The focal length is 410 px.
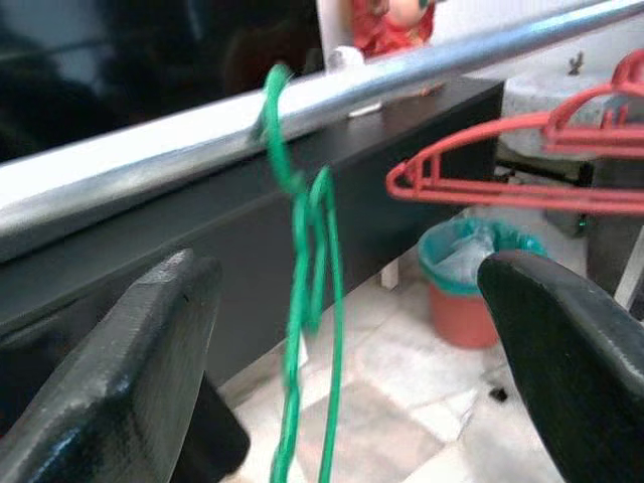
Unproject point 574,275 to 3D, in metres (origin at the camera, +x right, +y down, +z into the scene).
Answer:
(0.047, 0.006, 0.078)

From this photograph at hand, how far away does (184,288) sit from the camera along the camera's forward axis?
7.6 cm

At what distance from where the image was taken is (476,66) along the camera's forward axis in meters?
0.21

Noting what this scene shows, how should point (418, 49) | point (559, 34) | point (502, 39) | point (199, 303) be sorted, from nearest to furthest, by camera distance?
point (199, 303) → point (418, 49) → point (502, 39) → point (559, 34)

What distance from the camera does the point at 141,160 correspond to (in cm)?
13.7

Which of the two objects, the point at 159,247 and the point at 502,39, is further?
the point at 159,247

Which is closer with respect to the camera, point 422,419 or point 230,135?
point 230,135

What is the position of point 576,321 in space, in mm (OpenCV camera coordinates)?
(41, 13, 67)

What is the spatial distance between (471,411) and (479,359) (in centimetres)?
14.2

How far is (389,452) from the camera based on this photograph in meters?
0.85

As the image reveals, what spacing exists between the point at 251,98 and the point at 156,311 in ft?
0.35

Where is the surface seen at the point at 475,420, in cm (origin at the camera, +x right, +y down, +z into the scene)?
(31.6, 38.2, 87.7)

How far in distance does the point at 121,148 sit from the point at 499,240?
1.00 meters

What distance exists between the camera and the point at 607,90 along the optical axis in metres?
0.32

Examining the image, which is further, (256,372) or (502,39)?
(256,372)

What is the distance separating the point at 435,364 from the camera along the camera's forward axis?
3.280ft

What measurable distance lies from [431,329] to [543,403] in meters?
1.06

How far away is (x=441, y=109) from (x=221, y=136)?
2.936ft

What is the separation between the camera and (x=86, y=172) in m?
0.13

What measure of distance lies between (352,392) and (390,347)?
0.16m

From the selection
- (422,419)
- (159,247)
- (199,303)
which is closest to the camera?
(199,303)

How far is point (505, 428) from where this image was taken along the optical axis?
0.86 metres

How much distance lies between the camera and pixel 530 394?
81 mm
